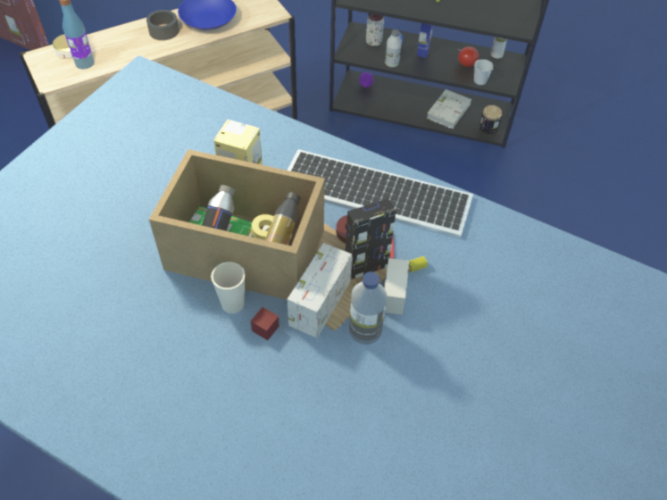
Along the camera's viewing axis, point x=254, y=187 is 5.0 feet out.
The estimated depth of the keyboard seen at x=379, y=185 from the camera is 5.4 feet.
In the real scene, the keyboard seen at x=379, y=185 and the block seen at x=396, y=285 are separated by 1.0 feet, point to point.
